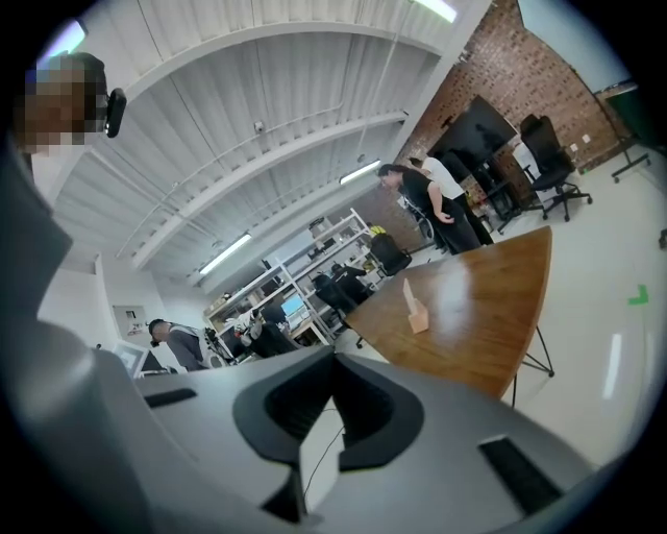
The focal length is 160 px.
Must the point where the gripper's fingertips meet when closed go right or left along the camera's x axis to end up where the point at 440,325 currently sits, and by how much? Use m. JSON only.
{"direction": "right", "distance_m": 0.306}

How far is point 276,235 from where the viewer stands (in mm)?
3730

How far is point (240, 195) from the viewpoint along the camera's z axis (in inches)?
88.21

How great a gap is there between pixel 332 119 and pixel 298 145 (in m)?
0.757

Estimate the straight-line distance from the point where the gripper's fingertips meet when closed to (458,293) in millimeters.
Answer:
529

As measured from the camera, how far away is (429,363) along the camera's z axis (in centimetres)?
29.2

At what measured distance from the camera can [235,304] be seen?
3.365 m

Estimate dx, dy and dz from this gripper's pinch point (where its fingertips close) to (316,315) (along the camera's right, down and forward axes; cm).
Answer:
(-33.2, 93.1, 288.6)

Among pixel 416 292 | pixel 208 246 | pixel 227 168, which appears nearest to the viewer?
pixel 416 292

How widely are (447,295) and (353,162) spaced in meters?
3.984

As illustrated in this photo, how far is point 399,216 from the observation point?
4.600m

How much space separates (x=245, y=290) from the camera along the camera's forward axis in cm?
296.3

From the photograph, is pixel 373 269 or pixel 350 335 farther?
pixel 373 269

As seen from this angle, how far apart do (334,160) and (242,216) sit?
2.201m

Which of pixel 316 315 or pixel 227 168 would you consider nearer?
pixel 227 168

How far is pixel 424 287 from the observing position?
66.1 cm

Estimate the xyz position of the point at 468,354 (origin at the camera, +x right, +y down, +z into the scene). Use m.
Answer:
(0.275, 0.181, 0.236)

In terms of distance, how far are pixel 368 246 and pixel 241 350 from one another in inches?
138.83

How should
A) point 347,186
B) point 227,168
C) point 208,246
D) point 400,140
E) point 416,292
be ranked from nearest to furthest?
point 416,292, point 227,168, point 208,246, point 400,140, point 347,186

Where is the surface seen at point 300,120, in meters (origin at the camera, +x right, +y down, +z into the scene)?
(-0.451, -1.989, 1.682)

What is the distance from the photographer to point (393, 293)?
87.7cm

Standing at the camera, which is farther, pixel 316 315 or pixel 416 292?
pixel 316 315

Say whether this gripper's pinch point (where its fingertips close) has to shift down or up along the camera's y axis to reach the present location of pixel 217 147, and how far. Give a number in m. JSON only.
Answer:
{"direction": "up", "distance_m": 1.411}

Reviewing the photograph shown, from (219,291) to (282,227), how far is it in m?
2.507

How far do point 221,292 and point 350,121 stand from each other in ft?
16.483

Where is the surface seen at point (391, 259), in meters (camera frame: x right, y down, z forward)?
(1.142, -0.123, 3.001)

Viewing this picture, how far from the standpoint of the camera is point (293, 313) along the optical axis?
7.975 feet
